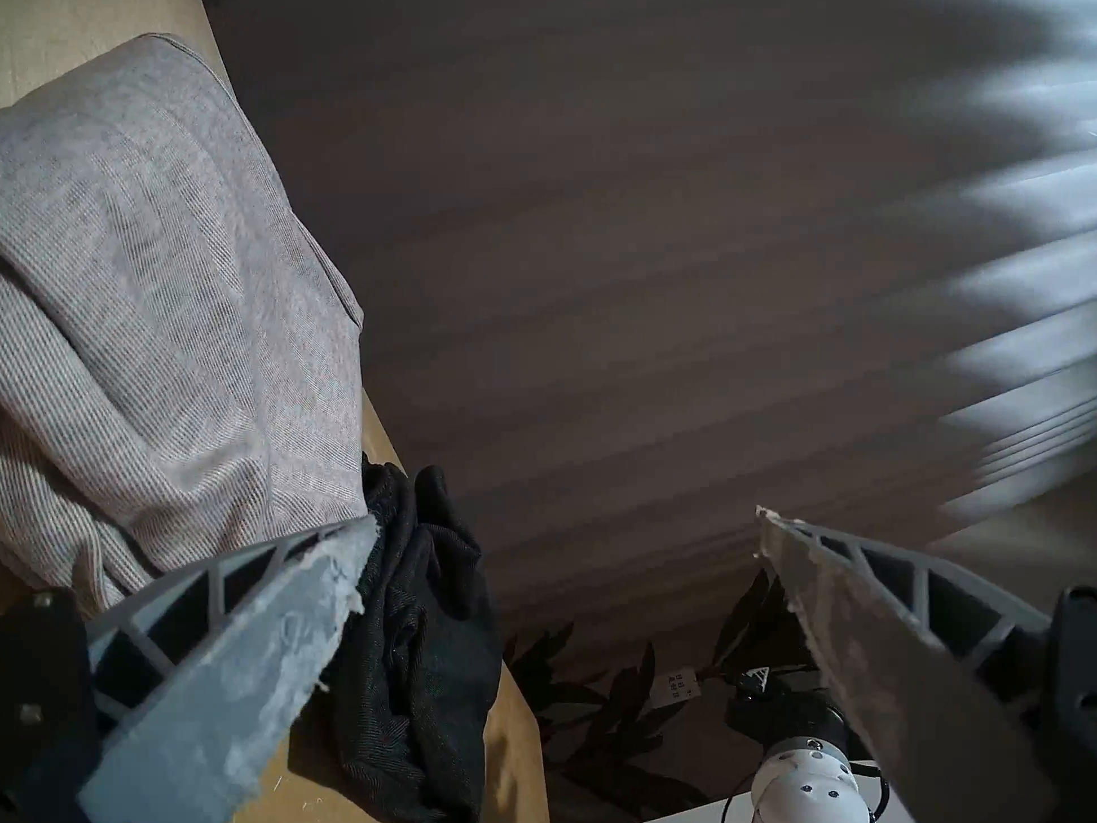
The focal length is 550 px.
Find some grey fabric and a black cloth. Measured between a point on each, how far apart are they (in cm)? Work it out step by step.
Grey fabric: pixel (104, 302), depth ~ 12.2 cm
Black cloth: pixel (417, 680), depth ~ 32.9 cm
Difference in the image plane ~ 21.0 cm
Depth difference = 32.9 - 12.2 = 20.7 cm
Straight-line distance = sqrt(difference in the image plane**2 + depth difference**2) = sqrt(21.0**2 + 20.7**2) = 29.5 cm
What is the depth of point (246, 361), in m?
0.208
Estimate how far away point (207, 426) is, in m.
0.163
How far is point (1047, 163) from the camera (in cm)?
112.2
